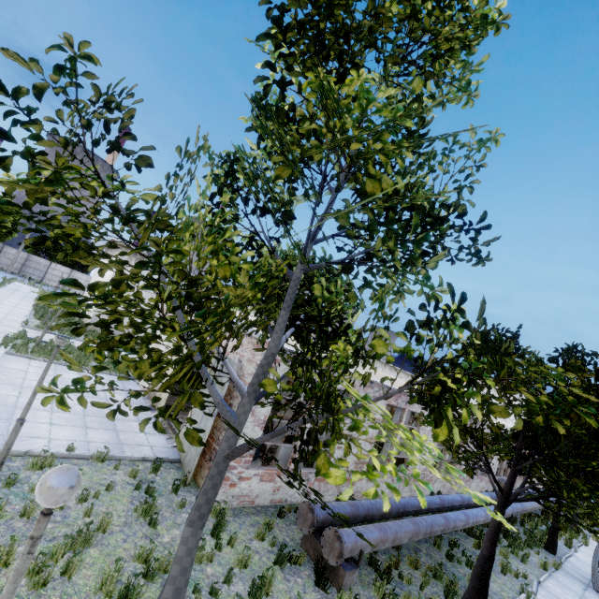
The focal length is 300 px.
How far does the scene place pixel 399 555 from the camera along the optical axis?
912 centimetres

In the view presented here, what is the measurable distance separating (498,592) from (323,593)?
725 cm

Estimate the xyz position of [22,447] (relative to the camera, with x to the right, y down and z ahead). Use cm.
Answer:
(-750, 402, 812)

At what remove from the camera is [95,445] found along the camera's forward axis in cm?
950

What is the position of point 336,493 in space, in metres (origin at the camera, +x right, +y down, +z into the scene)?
(1.49, 7.80, 12.03)

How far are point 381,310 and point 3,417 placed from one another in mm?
12025

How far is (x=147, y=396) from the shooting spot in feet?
50.5

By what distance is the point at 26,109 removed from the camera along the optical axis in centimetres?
218

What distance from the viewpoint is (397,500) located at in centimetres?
291

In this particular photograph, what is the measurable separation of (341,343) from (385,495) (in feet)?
6.79

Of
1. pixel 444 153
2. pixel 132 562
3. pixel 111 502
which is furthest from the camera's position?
pixel 111 502

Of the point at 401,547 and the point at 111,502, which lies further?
the point at 401,547

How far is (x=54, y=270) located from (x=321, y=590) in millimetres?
59053

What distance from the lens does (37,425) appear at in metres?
9.41

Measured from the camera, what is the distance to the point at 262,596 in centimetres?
628

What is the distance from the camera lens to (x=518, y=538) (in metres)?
15.0

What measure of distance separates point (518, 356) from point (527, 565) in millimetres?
10293

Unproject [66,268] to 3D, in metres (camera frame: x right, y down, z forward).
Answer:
(-38.54, -5.20, 49.62)

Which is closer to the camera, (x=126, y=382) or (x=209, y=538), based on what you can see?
(x=209, y=538)

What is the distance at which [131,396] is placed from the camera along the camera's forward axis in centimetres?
326

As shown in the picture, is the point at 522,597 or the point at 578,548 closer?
the point at 522,597

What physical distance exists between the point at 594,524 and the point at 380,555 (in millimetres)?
5843

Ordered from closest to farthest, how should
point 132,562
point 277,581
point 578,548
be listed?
point 132,562, point 277,581, point 578,548
